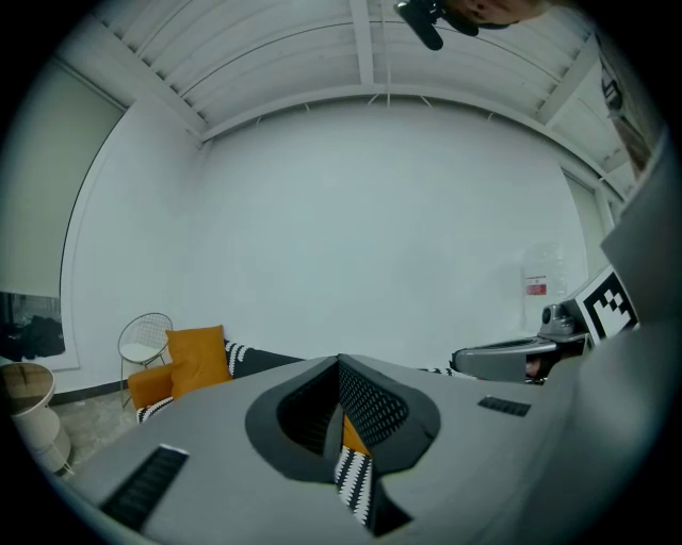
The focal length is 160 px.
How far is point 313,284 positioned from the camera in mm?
930

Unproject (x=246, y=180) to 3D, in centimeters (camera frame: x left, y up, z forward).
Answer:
(78.9, 77.8, 111.4)

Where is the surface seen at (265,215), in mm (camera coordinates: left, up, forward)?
(533, 411, 1036)

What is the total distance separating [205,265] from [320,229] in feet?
3.26

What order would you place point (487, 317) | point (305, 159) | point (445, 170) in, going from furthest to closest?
1. point (305, 159)
2. point (445, 170)
3. point (487, 317)

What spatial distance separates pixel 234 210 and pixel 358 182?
96.6cm

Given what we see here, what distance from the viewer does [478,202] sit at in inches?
32.40

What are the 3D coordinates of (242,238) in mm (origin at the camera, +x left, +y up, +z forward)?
(716, 251, 1042)

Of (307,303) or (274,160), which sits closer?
(307,303)

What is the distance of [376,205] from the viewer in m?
0.93

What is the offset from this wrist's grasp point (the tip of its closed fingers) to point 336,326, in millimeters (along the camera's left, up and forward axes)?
(38, -245, 772)

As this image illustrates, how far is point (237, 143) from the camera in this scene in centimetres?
122.3

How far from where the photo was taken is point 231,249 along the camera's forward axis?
41.14 inches

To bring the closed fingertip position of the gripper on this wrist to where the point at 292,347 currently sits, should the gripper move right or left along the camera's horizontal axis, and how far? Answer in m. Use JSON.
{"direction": "left", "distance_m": 0.305}

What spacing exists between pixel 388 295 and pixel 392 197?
601mm

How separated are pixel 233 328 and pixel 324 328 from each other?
667mm

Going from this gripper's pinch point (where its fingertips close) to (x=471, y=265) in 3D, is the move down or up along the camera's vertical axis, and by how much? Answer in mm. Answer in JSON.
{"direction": "up", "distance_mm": 101}

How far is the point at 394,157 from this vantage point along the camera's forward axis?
3.115ft

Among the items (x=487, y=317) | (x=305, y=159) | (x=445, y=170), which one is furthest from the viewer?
(x=305, y=159)

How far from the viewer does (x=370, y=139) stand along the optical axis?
0.99 m

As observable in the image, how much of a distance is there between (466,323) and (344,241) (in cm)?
86.1

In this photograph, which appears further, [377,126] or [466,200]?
[377,126]

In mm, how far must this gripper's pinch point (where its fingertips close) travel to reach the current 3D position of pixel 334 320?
808

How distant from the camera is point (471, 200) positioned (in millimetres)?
833

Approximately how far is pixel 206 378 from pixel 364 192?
151.5cm

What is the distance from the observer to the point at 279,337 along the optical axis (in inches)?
36.22
